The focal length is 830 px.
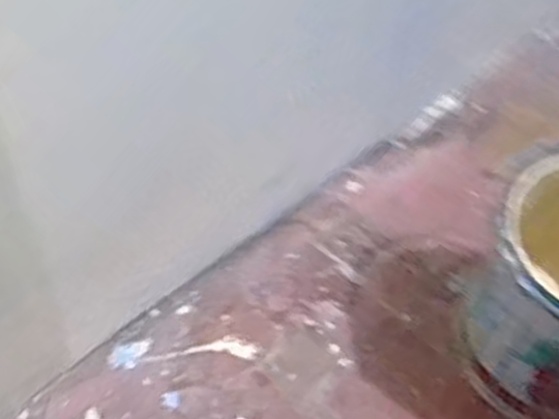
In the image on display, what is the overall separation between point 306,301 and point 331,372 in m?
0.080

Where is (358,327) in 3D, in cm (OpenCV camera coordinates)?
(7.6, 11.4, 84.0)

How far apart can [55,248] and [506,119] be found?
588 mm

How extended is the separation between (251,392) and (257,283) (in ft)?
0.391

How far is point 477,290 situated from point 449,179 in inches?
9.01

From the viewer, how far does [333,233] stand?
35.62 inches

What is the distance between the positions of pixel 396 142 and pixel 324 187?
0.375ft

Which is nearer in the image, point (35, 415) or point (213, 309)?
point (35, 415)

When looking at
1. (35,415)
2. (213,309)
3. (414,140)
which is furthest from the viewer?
(414,140)

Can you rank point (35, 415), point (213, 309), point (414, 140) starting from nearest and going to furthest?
1. point (35, 415)
2. point (213, 309)
3. point (414, 140)

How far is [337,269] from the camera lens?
0.881 m

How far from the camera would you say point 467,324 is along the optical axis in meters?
0.784

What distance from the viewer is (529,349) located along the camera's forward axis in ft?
2.377

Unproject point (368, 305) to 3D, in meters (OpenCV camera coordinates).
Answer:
(0.086, 0.095, 0.853)

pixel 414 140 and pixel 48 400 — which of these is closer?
pixel 48 400

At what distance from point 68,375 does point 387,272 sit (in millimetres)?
337

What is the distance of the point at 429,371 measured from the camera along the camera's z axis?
2.690ft

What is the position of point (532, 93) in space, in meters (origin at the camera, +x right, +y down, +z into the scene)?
(0.306, -0.143, 1.032)

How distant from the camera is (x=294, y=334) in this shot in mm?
829

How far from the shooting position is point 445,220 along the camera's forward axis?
3.037ft

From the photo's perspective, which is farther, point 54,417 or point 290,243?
point 290,243

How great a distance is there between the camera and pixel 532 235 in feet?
2.801

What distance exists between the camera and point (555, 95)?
1.035 m
